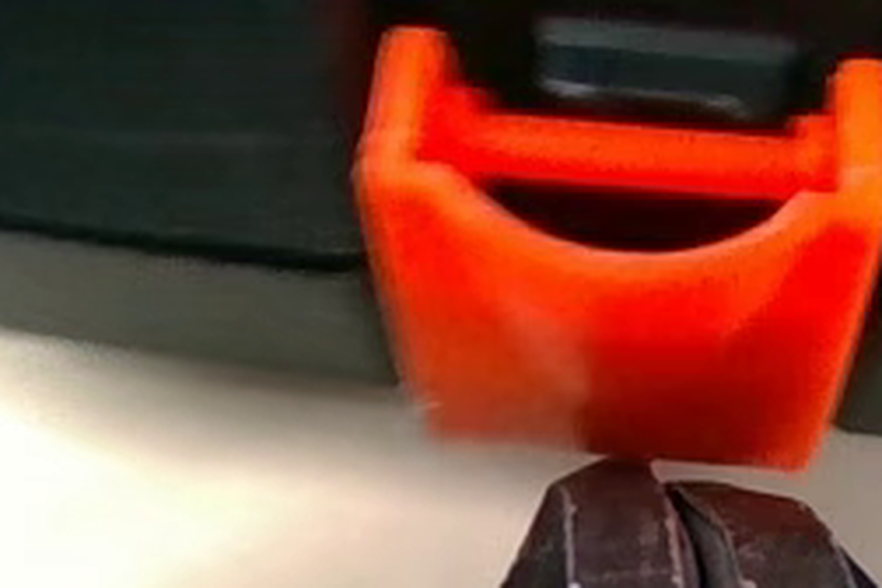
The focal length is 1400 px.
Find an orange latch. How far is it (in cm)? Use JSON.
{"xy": [628, 288], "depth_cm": 7.3}
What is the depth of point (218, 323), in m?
0.106
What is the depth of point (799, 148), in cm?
7.6
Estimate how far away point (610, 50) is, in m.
0.080
